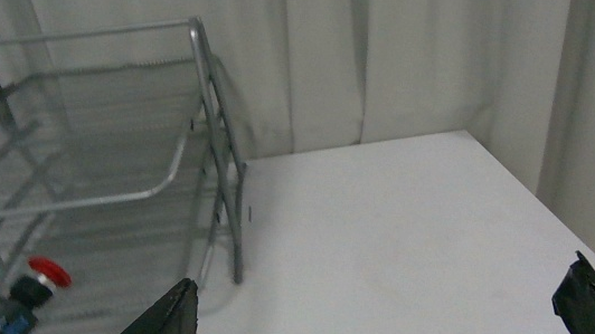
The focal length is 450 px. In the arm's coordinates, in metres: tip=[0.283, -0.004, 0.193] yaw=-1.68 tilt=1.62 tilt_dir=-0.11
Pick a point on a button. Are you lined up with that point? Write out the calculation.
Button: pixel (15, 307)
Going straight down, the gripper lands: below the picture
Error right in the picture ≈ -0.264 m
Error up in the picture ≈ 0.176 m
Picture right, in the arm's axes = (cos(yaw), sin(yaw)) = (cos(-1.68), sin(-1.68)) = (-0.109, -0.994)
Picture up, in the arm's axes = (-sin(yaw), cos(yaw)) = (0.994, -0.109)
Move = error right × picture right + error up × picture up = -0.264 × (-0.109, -0.994) + 0.176 × (0.994, -0.109) = (0.204, 0.243) m
Goal = tip + move = (0.283, -0.004) + (0.204, 0.243) = (0.487, 0.239) m
Distance to move = √(0.204² + 0.243²) = 0.317 m
Lined up (within 0.02 m)? 0.317 ≥ 0.02, so no
